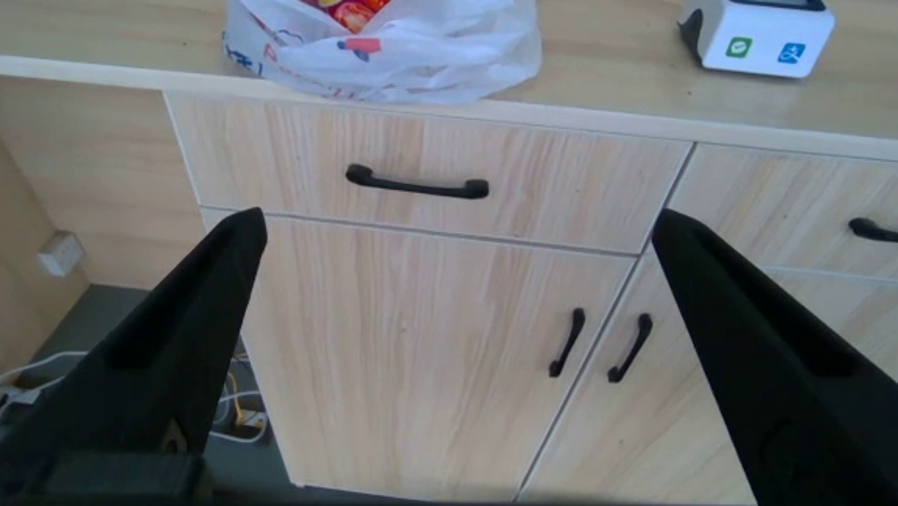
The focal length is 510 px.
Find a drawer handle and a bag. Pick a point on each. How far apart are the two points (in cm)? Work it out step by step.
Drawer handle: at (473, 190), depth ≈ 45.9 cm
Bag: at (445, 49), depth ≈ 36.3 cm
Gap across the image ≈ 9.6 cm
Depth gap = 45.9 - 36.3 = 9.6 cm
Straight-line distance = sqrt(gap across the image^2 + depth gap^2) = sqrt(9.6^2 + 9.6^2) = 13.6 cm
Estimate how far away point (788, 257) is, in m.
0.492
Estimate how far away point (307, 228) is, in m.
0.527
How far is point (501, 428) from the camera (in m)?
0.778
